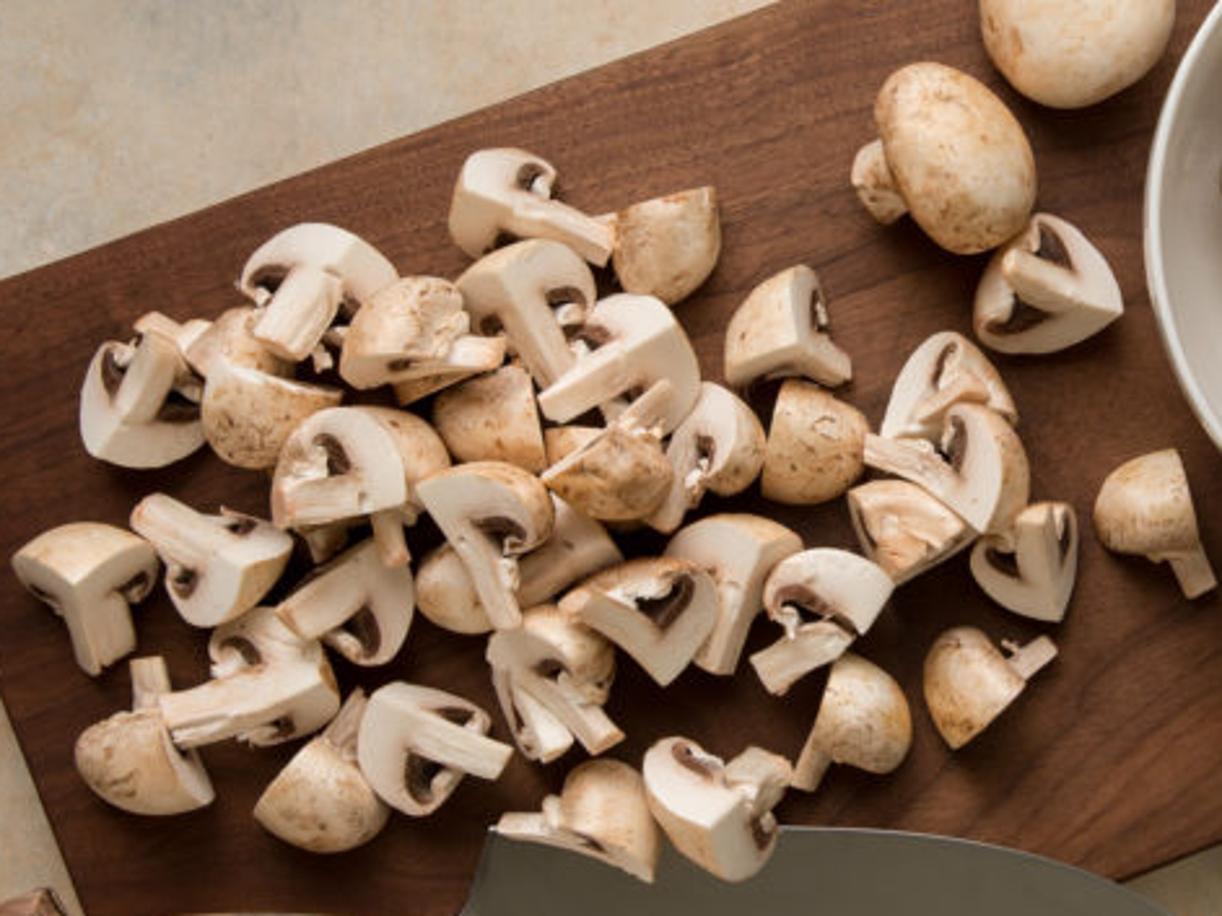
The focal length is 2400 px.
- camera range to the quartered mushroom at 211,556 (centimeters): 62.6
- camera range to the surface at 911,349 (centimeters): 64.4
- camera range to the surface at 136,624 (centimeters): 64.6
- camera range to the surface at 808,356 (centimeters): 62.1
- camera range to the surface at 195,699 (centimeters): 62.5
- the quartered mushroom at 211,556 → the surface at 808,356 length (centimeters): 16.4
